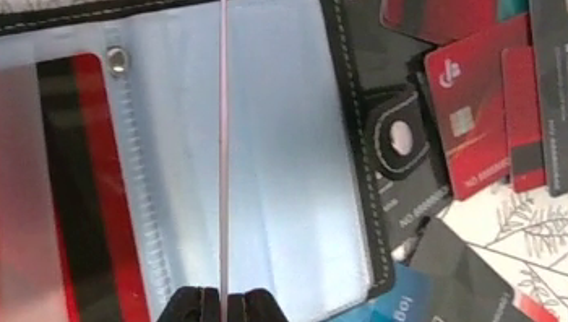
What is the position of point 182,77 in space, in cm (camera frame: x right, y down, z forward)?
(-2.7, -2.2, 18.2)

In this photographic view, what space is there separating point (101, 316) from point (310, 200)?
7.0cm

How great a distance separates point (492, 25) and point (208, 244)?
141mm

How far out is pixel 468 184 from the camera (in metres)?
0.26

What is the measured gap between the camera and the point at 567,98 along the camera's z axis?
0.29 m

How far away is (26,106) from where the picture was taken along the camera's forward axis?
0.502 ft

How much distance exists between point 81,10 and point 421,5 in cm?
12.1

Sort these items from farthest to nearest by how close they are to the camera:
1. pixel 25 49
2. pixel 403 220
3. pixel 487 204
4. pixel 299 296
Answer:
pixel 487 204 > pixel 403 220 > pixel 299 296 > pixel 25 49

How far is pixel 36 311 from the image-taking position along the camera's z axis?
0.516 feet

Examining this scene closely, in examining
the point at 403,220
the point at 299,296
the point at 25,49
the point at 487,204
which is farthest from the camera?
the point at 487,204

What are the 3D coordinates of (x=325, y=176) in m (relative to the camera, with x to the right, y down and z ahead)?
(0.012, 0.004, 0.212)

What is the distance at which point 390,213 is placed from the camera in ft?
0.79

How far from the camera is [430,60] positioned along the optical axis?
242 mm

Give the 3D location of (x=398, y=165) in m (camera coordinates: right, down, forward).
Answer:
(0.031, 0.001, 0.201)

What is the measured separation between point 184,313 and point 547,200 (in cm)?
23.9

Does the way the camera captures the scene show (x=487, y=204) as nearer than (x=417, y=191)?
No

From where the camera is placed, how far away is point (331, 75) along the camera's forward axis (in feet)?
0.69

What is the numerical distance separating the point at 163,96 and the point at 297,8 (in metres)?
0.05

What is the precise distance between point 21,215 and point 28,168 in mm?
10

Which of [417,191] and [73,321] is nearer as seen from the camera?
[73,321]

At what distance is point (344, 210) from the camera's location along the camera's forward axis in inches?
8.57

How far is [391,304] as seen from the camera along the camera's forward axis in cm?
23.8
